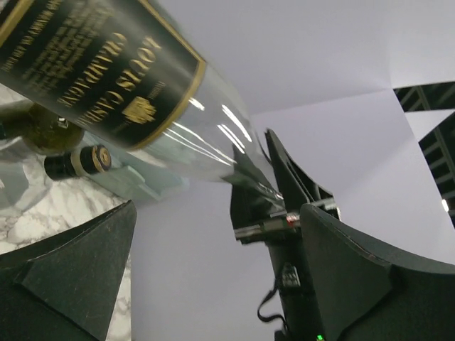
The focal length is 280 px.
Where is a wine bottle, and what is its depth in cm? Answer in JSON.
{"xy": [109, 64], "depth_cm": 12.6}
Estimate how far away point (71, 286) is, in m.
0.089
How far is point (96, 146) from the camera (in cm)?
26.9
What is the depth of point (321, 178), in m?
0.855
